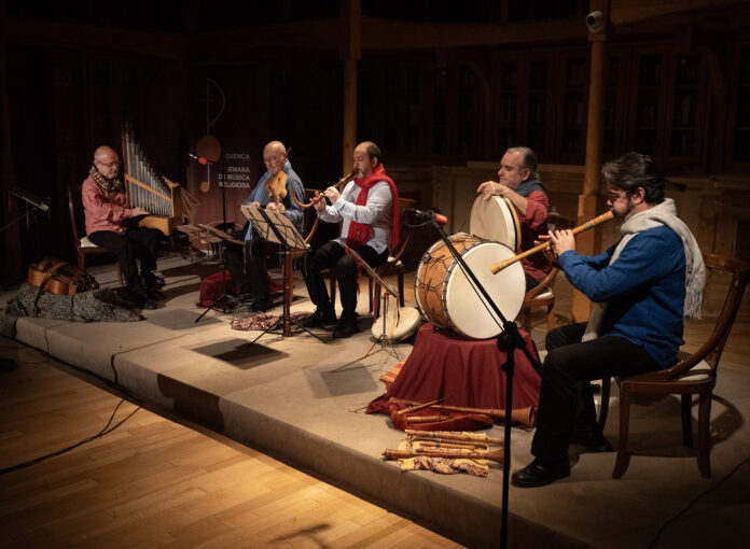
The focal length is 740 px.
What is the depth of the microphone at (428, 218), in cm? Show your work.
Opposite edges: (414, 214), (448, 220)
Physical size parallel to the image plane ≈ 12.7 cm
Apparent size = √((448 − 414)² + (220 − 214)²) = 35 px
Distance from the camera = focal length × physical size ÷ apparent size = 740 × 12.7 ÷ 35 = 268.5 cm
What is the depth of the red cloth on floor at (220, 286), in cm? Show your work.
Opposite edges: (197, 304), (238, 285)
Physical size parallel to the image plane ≈ 36.6 cm
Apparent size = √((238 − 197)² + (304 − 285)²) = 45 px
Distance from the camera = focal length × physical size ÷ apparent size = 740 × 36.6 ÷ 45 = 601.9 cm
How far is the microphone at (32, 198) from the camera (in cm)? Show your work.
Opposite edges: (8, 189), (50, 210)
Physical size parallel to the image plane ≈ 42.2 cm
Apparent size = √((50 − 8)² + (210 − 189)²) = 47 px
Distance from the camera = focal length × physical size ÷ apparent size = 740 × 42.2 ÷ 47 = 664.4 cm
